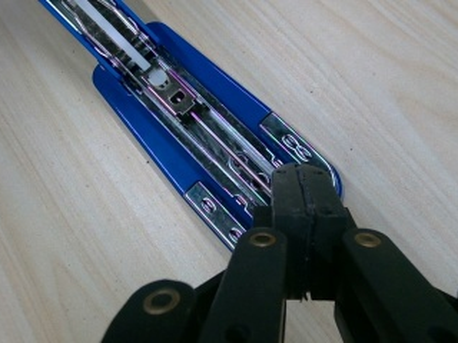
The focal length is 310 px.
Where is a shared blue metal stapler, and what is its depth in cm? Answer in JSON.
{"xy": [216, 140], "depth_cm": 13.8}
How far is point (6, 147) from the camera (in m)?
0.161
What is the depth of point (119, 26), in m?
0.136
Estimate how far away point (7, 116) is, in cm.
16.5
